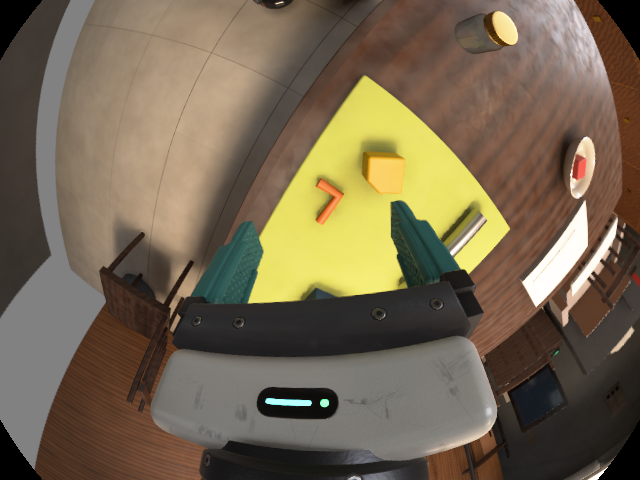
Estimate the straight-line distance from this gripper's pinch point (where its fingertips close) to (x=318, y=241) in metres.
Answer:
0.220

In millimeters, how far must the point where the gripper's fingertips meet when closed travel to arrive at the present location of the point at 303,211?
194

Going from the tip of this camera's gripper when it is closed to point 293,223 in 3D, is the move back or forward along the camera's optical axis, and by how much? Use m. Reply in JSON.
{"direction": "forward", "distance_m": 0.200}

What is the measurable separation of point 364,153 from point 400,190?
7.0cm

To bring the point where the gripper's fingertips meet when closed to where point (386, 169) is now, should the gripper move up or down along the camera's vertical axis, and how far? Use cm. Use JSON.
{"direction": "up", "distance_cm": 8.2}

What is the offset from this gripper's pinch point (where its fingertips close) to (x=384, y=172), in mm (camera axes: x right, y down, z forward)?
(82, -79, 116)

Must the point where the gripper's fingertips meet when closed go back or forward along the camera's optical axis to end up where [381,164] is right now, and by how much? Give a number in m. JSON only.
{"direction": "forward", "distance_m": 0.110}

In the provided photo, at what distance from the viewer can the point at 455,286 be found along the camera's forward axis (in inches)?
2.75

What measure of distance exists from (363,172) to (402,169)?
5.5 centimetres

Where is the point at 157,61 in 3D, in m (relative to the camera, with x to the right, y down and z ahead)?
(-0.859, -0.944, 0.664)

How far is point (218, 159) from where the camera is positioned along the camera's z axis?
3.326 ft

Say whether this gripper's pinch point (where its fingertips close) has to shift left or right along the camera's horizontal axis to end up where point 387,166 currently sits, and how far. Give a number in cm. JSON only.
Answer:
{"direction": "right", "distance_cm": 8.5}

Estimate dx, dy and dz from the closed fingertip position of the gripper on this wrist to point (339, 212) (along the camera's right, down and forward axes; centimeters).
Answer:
(2.9, -3.5, 19.1)

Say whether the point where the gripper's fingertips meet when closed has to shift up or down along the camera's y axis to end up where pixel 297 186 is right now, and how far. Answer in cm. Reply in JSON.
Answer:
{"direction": "up", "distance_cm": 7.1}

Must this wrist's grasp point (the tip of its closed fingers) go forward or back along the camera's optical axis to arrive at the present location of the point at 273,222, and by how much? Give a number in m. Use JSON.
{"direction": "forward", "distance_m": 0.198}

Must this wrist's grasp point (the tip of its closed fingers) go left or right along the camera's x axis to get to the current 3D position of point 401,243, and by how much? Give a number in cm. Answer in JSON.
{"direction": "right", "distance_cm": 4.6}

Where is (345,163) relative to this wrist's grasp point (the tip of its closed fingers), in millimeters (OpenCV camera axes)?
(34, -101, 148)

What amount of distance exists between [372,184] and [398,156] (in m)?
0.053

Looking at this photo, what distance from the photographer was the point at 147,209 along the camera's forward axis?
113.9 cm

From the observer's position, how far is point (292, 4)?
1.946 feet
